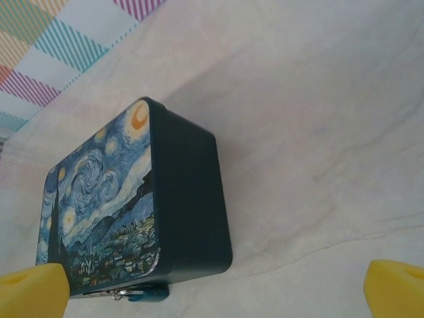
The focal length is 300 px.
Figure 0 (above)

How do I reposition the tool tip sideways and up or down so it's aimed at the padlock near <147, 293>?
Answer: 0.053 metres left, 0.129 metres down.
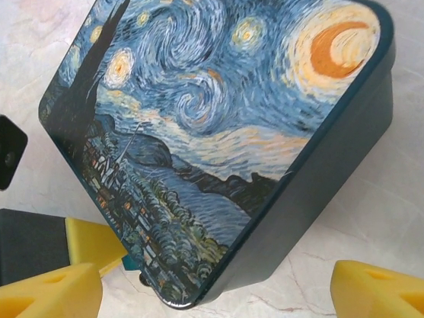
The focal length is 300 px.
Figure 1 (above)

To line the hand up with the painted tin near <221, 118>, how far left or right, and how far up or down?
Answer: 0.003 metres right, 0.037 metres up.
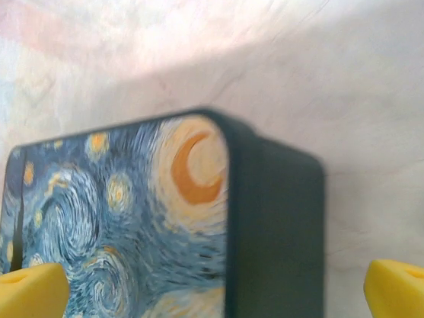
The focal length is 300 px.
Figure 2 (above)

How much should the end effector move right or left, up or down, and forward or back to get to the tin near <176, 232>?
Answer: 0.011 metres left, 0.017 metres up, 0.001 metres forward.
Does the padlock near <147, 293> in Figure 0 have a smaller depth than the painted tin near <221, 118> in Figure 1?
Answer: No.
